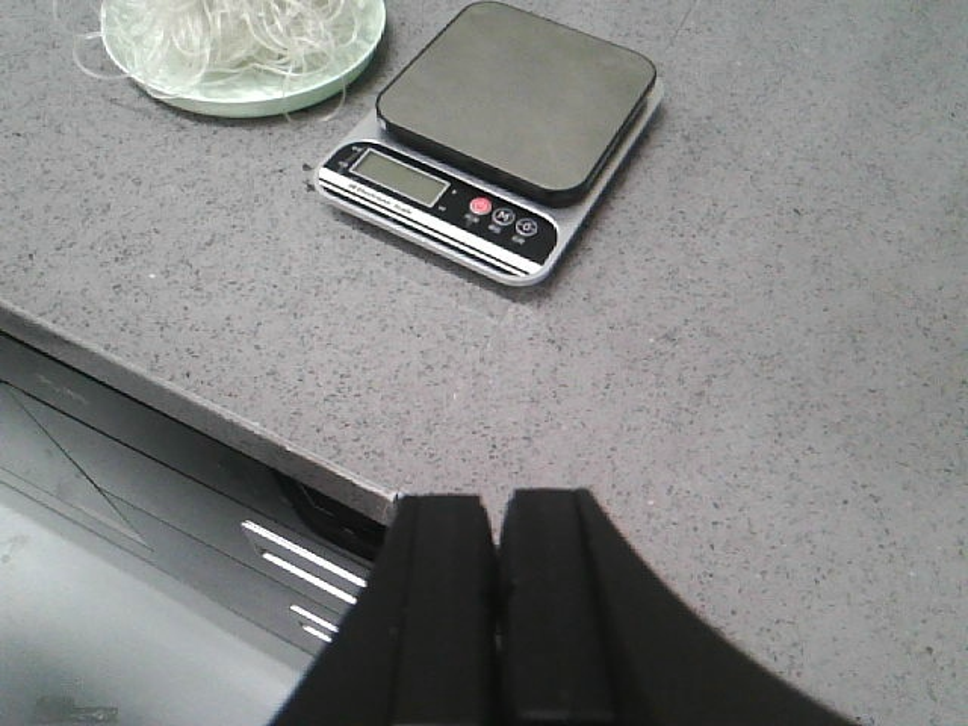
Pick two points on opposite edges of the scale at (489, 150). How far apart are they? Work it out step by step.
Physical span ≈ 14.2 cm
Edges: (400, 73), (597, 200)
Span in the image = √((597 − 400)² + (200 − 73)²) = 234 px
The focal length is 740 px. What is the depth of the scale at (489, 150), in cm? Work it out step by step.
Depth = focal length × physical span ÷ span in the image = 740 × 14.2 ÷ 234 = 44.9 cm
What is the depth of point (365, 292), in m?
0.402
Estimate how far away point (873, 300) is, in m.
0.421
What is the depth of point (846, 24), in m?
0.574
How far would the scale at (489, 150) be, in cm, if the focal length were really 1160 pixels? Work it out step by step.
Depth = focal length × physical span ÷ span in the image = 1160 × 14.2 ÷ 234 = 70.4 cm
